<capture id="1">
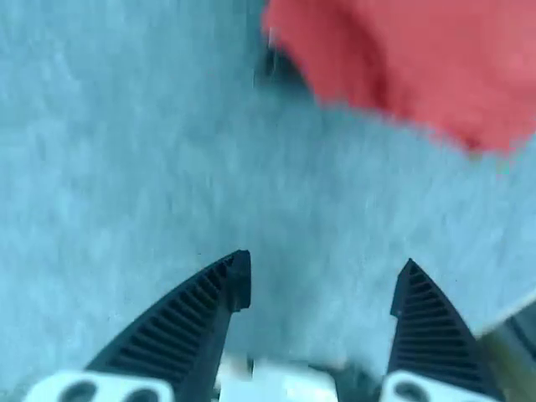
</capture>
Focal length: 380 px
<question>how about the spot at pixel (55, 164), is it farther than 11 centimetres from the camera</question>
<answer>yep</answer>
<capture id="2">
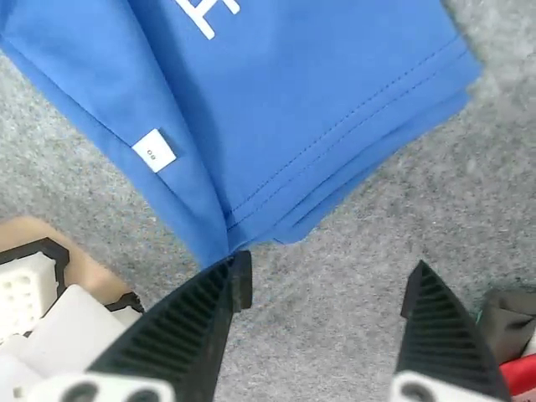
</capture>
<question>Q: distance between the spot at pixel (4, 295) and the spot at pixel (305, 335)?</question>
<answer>Somewhere around 16.3 centimetres.</answer>
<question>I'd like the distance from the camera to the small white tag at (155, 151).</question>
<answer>It's roughly 17.5 centimetres from the lens.</answer>
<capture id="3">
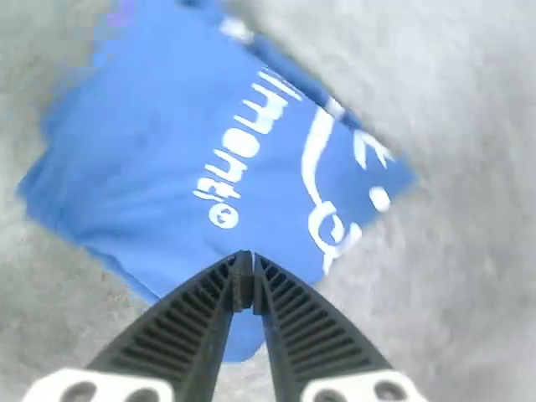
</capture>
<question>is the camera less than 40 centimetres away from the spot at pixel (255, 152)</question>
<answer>yep</answer>
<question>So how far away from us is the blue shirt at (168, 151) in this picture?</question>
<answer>21.9 centimetres, roughly.</answer>
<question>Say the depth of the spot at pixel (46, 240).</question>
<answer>Roughly 22.9 centimetres from the viewpoint.</answer>
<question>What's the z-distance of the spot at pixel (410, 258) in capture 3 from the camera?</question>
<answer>It's roughly 24.3 centimetres from the lens.</answer>
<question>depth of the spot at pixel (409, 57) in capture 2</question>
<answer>15.6 centimetres, roughly.</answer>
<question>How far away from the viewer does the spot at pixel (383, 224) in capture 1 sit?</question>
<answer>Looks like 23.3 centimetres.</answer>
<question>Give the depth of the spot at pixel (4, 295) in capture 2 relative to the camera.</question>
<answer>The depth is 19.4 centimetres.</answer>
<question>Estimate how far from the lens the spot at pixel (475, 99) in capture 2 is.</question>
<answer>Approximately 16.2 centimetres.</answer>
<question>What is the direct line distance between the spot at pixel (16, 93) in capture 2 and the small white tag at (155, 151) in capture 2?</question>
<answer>Estimated: 6.5 centimetres.</answer>
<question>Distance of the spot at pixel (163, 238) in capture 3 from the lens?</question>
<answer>Its depth is about 23.2 centimetres.</answer>
